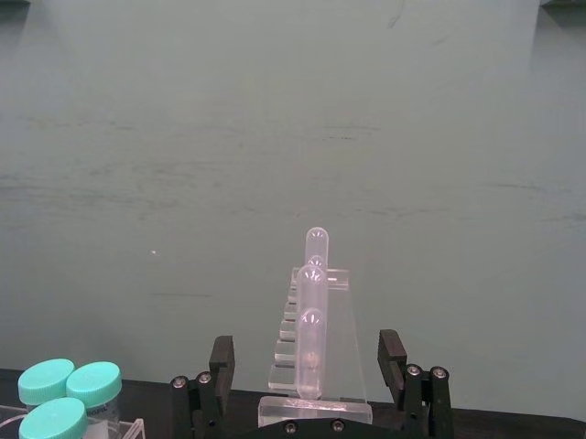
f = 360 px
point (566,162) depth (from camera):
56.5 centimeters
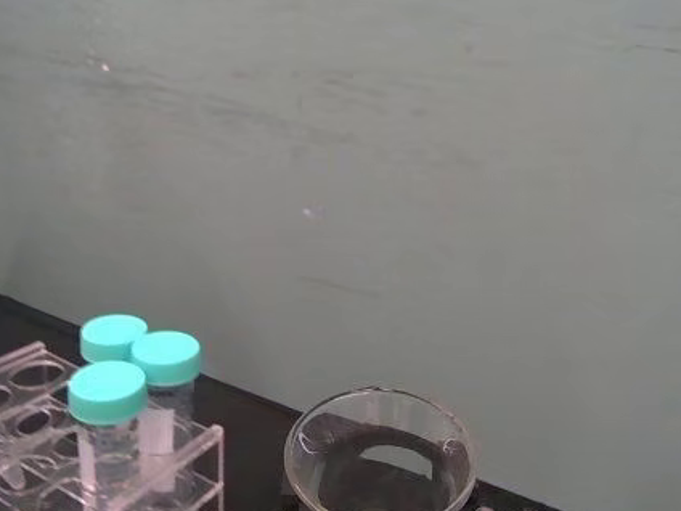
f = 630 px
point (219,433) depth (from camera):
34.4 centimeters
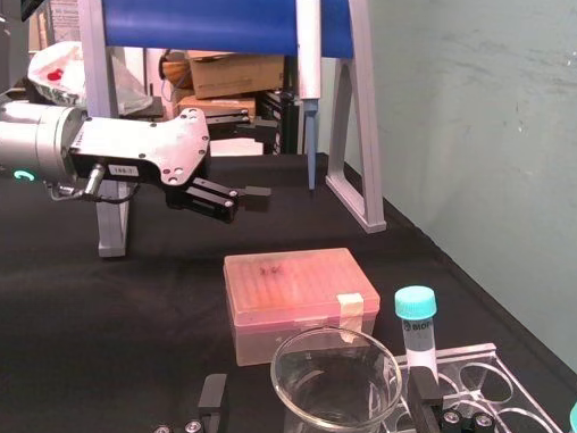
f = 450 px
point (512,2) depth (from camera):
74.3 centimeters
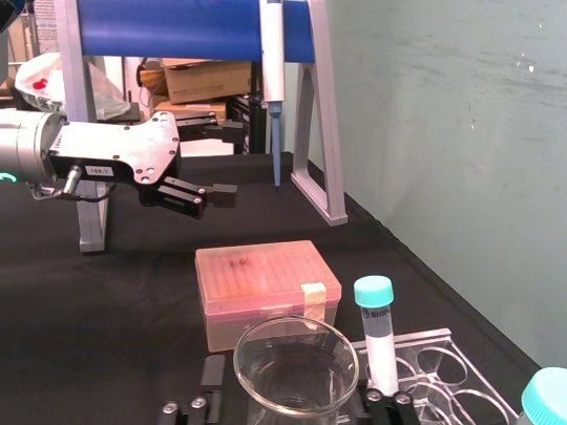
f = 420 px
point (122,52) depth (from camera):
43.3 centimeters
